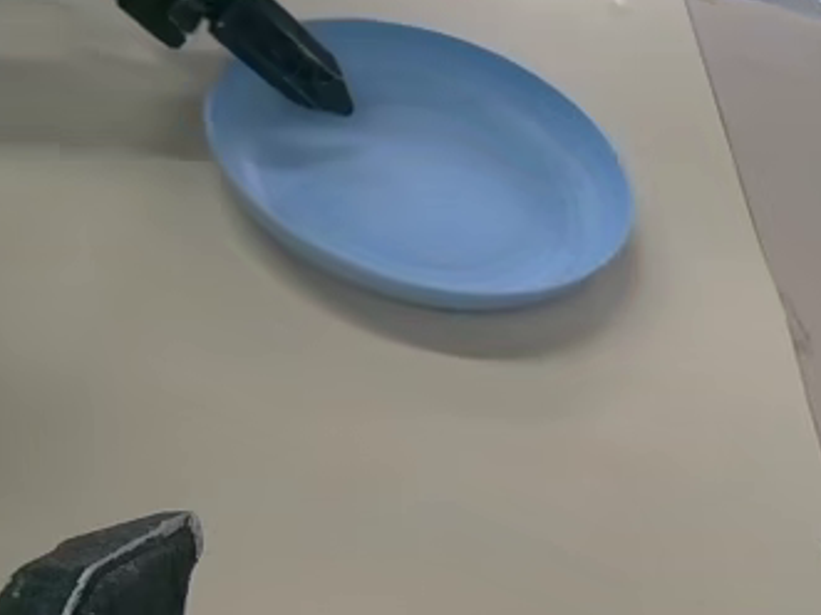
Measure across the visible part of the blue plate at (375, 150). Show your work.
Physical span ≈ 19.0 cm
Endpoints: (209, 95), (628, 235)
Span in the image = √((628 - 209)² + (235 - 95)²) = 442 px
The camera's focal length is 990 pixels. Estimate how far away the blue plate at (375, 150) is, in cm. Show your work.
Distance = focal length · physical span / span in the image = 990 · 19.0 / 442 = 42.6 cm
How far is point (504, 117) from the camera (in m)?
0.49
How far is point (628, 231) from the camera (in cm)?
43.0
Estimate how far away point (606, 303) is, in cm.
43.3
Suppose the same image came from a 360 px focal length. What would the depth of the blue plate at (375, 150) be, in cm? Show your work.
Distance = focal length · physical span / span in the image = 360 · 19.0 / 442 = 15.5 cm
